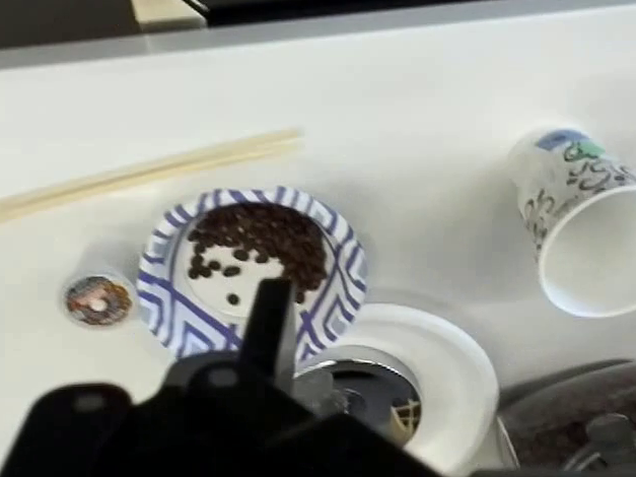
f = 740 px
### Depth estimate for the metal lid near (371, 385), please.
0.585 m

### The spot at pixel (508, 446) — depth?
0.556 m

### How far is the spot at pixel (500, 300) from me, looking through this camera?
0.562 m

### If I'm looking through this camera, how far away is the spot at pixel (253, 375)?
0.117 m

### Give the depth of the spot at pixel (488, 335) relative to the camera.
0.581 m

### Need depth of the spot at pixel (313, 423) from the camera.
0.097 m

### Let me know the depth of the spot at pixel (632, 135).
0.492 m

